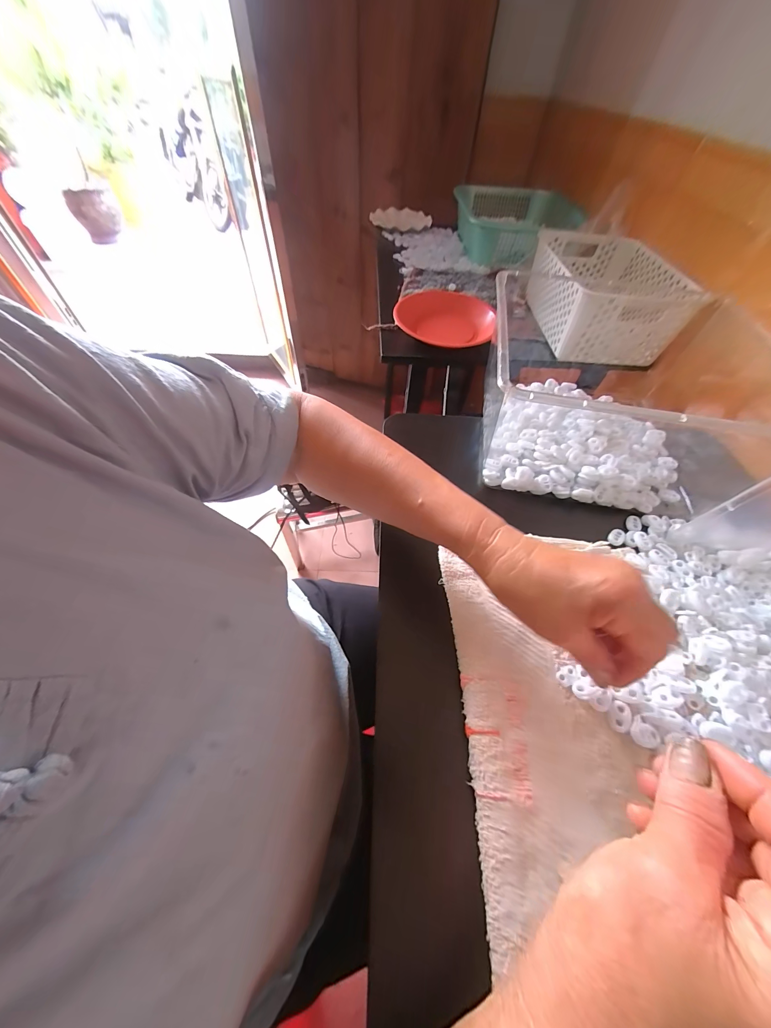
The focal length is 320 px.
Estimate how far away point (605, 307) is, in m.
0.564
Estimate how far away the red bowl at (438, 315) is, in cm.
61.7
